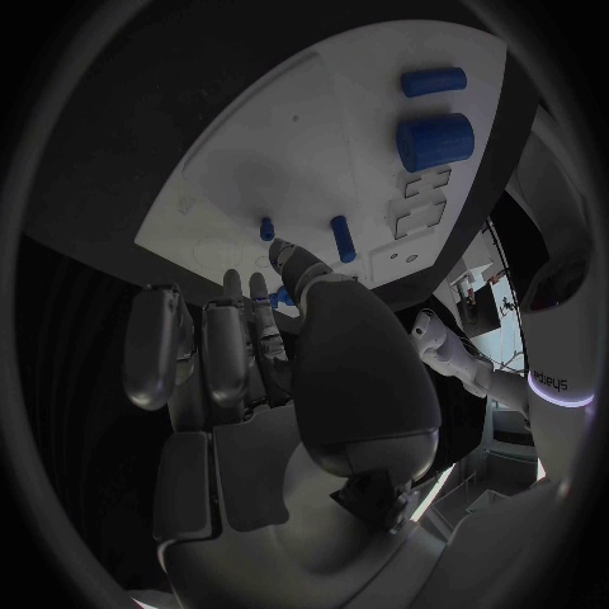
In camera coordinates, the tiny blue peg near (268, 229) has a depth of 13.9 cm.
The spot at (326, 147) and the spot at (264, 230) differ in depth, and the closer of them is the spot at (326, 147).
From the camera's viewpoint, the closer of the spot at (428, 220) and the spot at (348, 151) is the spot at (348, 151).
Looking through the camera, the spot at (275, 292) is about 30.6 cm away.
The spot at (335, 229) has a depth from the camera of 15.6 cm.
